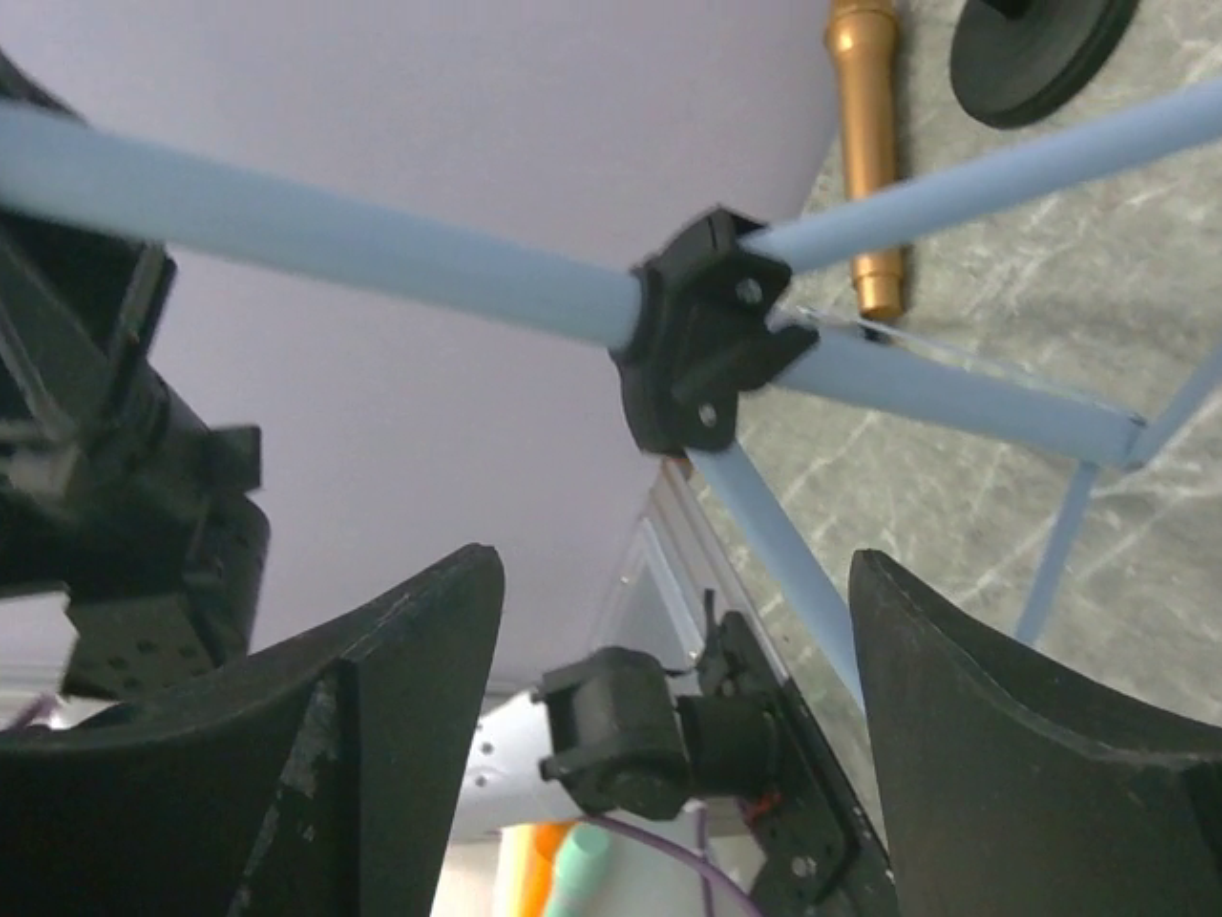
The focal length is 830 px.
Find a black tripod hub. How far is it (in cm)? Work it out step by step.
Location: (701, 325)
Edges: (628, 422), (767, 258)
Size in pixels = √((767 − 628)² + (422 − 258)²) = 215 px
True size ≈ 5.3 cm
Depth = focal length × true size / size in pixels = 830 × 5.3 / 215 = 20.5 cm
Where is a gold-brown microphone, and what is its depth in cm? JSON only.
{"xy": [869, 134], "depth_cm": 51.4}
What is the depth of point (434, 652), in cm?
11.0
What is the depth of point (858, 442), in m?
0.519
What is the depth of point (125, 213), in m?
0.162
